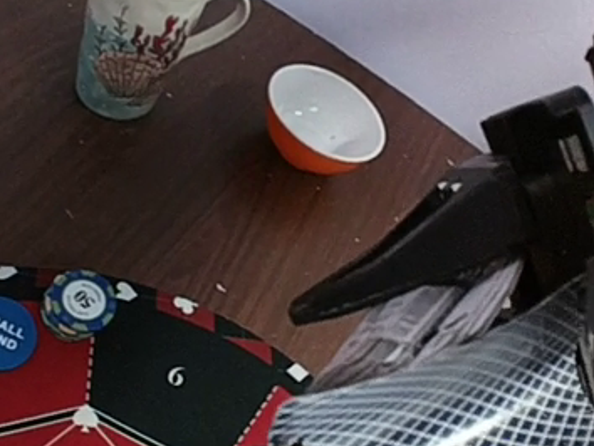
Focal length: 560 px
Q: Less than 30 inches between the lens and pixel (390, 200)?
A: yes
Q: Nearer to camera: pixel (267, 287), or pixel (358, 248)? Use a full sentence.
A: Comparing pixel (267, 287) with pixel (358, 248), the nearer to the camera is pixel (267, 287).
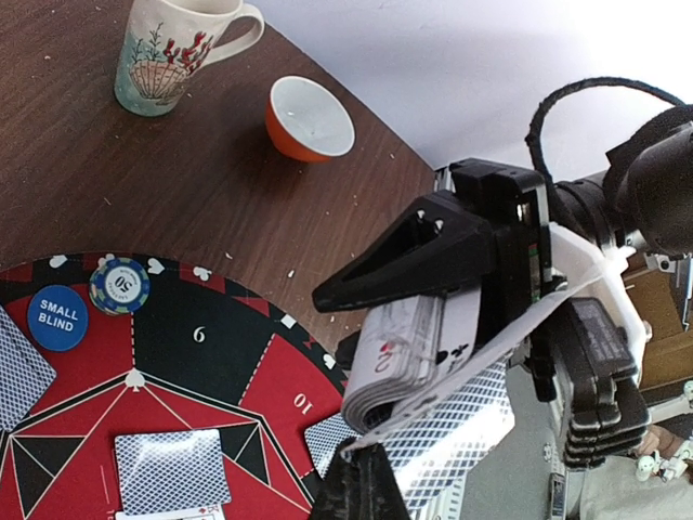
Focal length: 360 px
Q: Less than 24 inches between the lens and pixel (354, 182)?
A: yes
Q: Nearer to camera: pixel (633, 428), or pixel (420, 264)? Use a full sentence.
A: Comparing pixel (633, 428) with pixel (420, 264), the nearer to the camera is pixel (633, 428).
